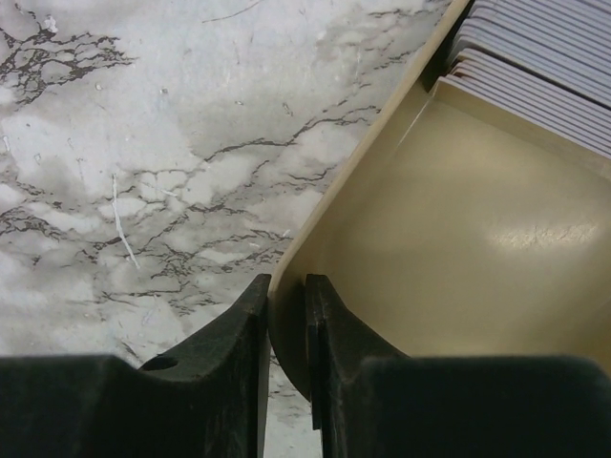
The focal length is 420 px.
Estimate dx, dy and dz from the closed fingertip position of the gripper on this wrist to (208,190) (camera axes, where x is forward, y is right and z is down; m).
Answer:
(0.016, -0.033, -0.035)

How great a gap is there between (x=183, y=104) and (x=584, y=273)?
150 millimetres

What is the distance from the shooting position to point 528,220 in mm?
130

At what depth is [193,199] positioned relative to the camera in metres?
0.168

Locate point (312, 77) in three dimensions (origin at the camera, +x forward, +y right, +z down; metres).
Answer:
(0.141, 0.002, -0.051)

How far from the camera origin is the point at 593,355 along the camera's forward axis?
0.412 feet

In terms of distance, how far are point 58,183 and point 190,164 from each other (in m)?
0.068

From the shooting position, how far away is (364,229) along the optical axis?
0.479 feet

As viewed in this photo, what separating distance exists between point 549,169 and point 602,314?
1.98 inches

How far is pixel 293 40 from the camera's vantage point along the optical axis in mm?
138

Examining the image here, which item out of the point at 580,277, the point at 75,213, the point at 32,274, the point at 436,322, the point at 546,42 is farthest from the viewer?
the point at 32,274

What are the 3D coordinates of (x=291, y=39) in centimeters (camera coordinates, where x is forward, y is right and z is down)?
(13.8, -0.5, -6.3)

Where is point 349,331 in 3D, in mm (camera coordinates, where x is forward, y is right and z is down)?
(91, 10, 23)

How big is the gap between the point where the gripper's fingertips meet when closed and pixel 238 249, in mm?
32

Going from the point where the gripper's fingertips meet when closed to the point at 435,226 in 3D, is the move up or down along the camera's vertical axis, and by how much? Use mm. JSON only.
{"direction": "up", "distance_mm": 20}

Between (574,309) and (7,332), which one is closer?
(574,309)

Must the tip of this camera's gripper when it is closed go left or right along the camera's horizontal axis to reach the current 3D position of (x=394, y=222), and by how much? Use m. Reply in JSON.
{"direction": "right", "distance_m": 0.036}

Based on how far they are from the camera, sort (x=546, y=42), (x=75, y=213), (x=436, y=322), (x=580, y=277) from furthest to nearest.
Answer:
(x=75, y=213), (x=436, y=322), (x=580, y=277), (x=546, y=42)

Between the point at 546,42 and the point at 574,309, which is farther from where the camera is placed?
the point at 574,309

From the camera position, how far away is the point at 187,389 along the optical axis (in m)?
0.042

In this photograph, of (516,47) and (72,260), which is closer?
(516,47)

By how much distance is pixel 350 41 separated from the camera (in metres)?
0.134

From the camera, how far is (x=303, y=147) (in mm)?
149

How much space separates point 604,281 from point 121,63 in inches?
7.29

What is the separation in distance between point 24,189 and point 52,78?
55 mm

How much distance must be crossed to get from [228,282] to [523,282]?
11.3 cm

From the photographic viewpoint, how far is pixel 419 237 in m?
0.142
